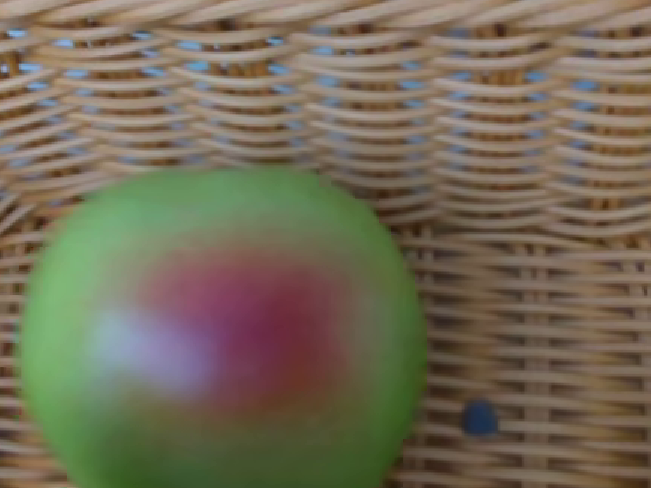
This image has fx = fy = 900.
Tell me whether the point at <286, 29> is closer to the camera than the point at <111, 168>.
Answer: yes
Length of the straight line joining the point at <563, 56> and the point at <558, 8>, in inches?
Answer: around 0.5 inches
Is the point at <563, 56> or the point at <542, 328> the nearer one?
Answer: the point at <563, 56>
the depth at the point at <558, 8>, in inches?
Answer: around 6.9 inches
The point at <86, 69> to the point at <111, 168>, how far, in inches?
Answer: around 1.3 inches
